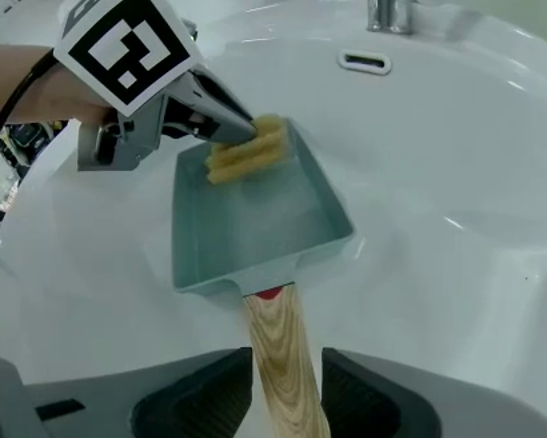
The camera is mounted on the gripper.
> Which of the two, the square grey-green pan at (250, 219) or the wooden handle at (291, 406), is further from the camera?
the square grey-green pan
> From this vantage point, how far off is point (112, 126)?
13.4 centimeters
> Tell me if point (380, 111) is beyond 9.4 centimeters from the camera. Return a boolean.
true
> Distance from camera to point (291, 233): does it exceed 40 centimeters? Return a boolean.
false
> Who's farther from the camera here, point (106, 199) or point (423, 170)?
point (106, 199)
> distance from the wooden handle at (291, 406) to the square grey-green pan at (250, 219)?
17.4 centimeters
> how far away is point (423, 170) from point (106, 199)
45.2 centimeters
> Give the depth of point (308, 375) relative to the camera.
8.7 centimeters
